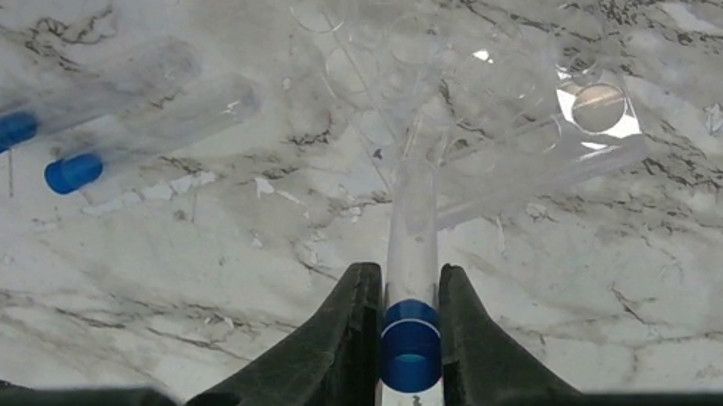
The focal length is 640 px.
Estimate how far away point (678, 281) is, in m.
0.25
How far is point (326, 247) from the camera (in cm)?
25.2
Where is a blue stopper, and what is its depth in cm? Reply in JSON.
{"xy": [412, 321], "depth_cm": 13.7}
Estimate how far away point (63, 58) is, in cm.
21.2
